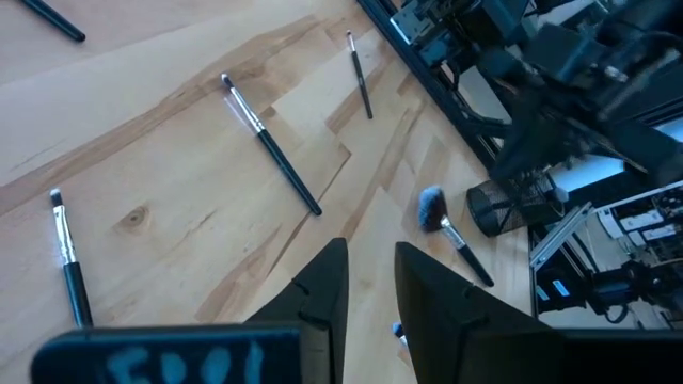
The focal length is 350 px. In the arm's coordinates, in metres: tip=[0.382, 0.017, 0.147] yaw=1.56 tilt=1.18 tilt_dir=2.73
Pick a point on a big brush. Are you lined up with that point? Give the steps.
Big brush: pixel (451, 234)
Going straight down, the gripper lands at: (192, 342)
Gap right in the image ≈ 0.268 m
Gap up in the image ≈ 0.171 m
Image right, in the arm's axes = (cos(yaw), sin(yaw)) = (cos(1.56), sin(1.56)) = (0.011, 1.000)
Image up, in the arm's axes = (-sin(yaw), cos(yaw)) = (-1.000, 0.011)
Move = gap right × image right + gap up × image up = 0.268 × (0.011, 1.000) + 0.171 × (-1.000, 0.011) = (-0.168, 0.270) m
Target = tip + move = (0.382, 0.017) + (-0.168, 0.270) = (0.214, 0.287) m
Length of the move = √((-0.168)² + 0.270²) = 0.318 m
Lined up (within 0.02 m)? 0.318 ≥ 0.02, so no
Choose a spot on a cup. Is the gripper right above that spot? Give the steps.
Cup: pixel (510, 205)
Going straight down, the gripper lands at: (192, 342)
Gap right in the image ≈ 0.361 m
Gap up in the image ≈ 0.235 m
Image right, in the arm's axes = (cos(yaw), sin(yaw)) = (cos(1.56), sin(1.56)) = (0.011, 1.000)
Image up, in the arm's axes = (-sin(yaw), cos(yaw)) = (-1.000, 0.011)
Move = gap right × image right + gap up × image up = 0.361 × (0.011, 1.000) + 0.235 × (-1.000, 0.011) = (-0.231, 0.364) m
Target = tip + move = (0.382, 0.017) + (-0.231, 0.364) = (0.151, 0.381) m
Length of the move = √((-0.231)² + 0.364²) = 0.431 m
Lined up (within 0.02 m)? 0.431 ≥ 0.02, so no
